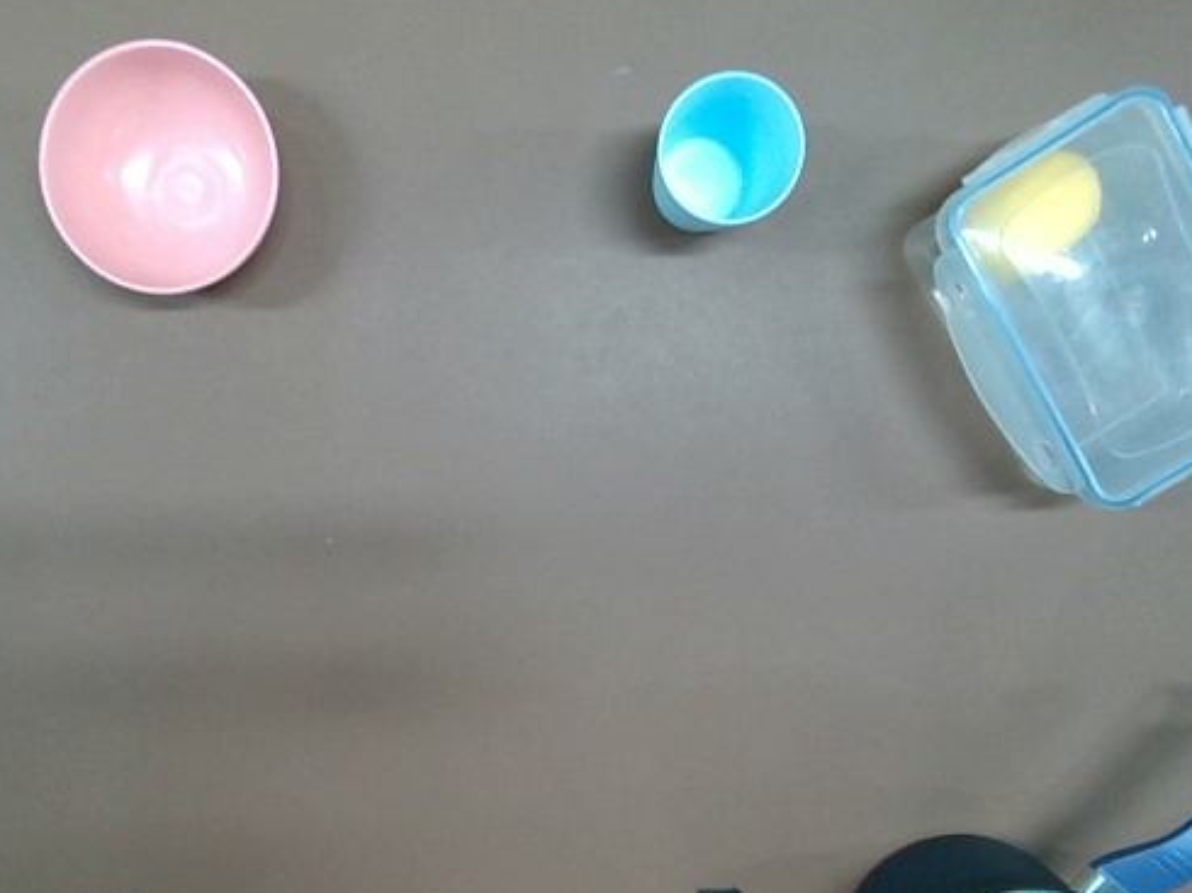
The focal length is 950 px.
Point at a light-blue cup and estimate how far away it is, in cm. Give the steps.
Location: (731, 142)
Opposite edges: (728, 71), (728, 227)
Size in pixels = 227 - 71 = 156 px
Actual size: about 9.1 cm
Depth = focal length * actual size / size in pixels = 950 * 9.1 / 156 = 55.4 cm
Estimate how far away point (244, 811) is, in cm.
63.7
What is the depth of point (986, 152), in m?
0.559
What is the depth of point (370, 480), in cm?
59.9
